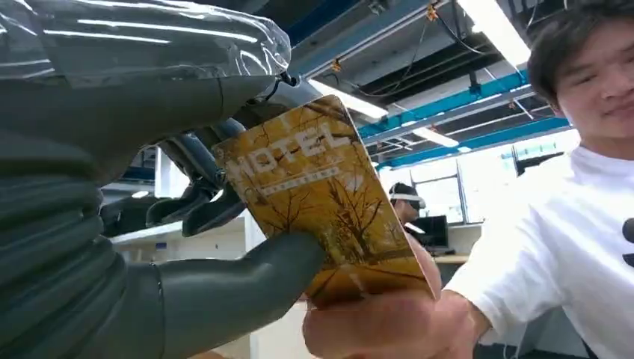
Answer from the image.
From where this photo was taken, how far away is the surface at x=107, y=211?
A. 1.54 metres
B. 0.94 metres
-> B. 0.94 metres
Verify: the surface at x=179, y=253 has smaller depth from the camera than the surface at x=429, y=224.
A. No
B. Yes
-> B. Yes
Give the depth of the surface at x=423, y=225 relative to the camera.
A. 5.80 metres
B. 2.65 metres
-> B. 2.65 metres
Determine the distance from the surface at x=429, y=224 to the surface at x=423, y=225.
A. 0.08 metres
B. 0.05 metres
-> B. 0.05 metres
